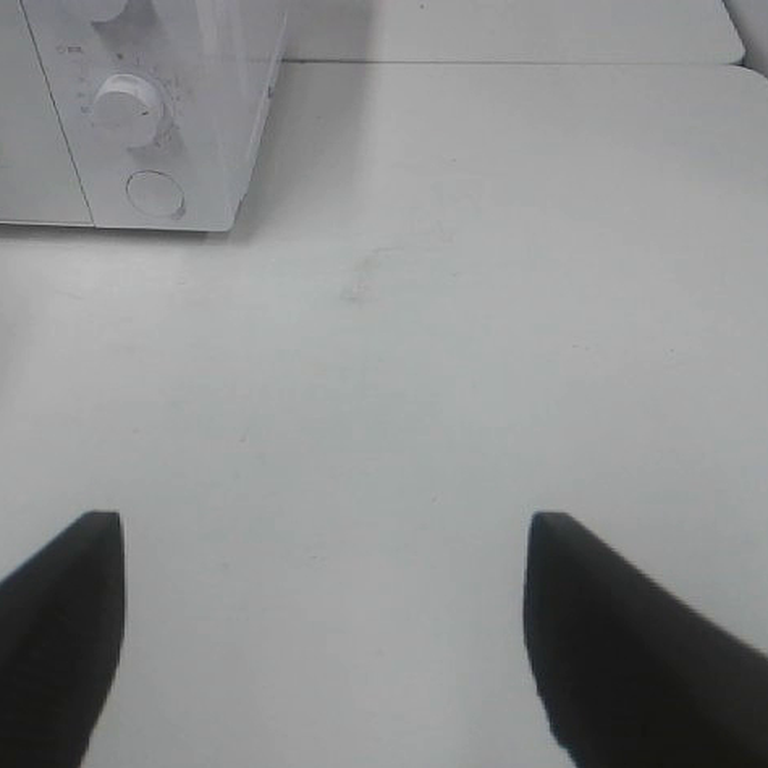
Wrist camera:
### After a vertical flip of this frame, where would the round button at pixel (x=156, y=194) appear: left or right? Answer in JSON.
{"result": "left"}

### Sliding the round button at pixel (x=156, y=194) straight sideways out of the frame, which way is the longer trip, left or right? Answer in JSON.
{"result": "right"}

